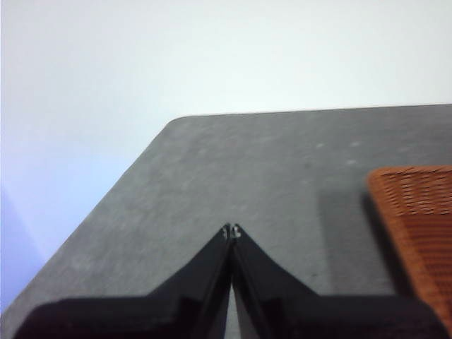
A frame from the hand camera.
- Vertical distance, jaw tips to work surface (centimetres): 20.1
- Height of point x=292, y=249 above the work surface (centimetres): 0.0
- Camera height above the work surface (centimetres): 29.1
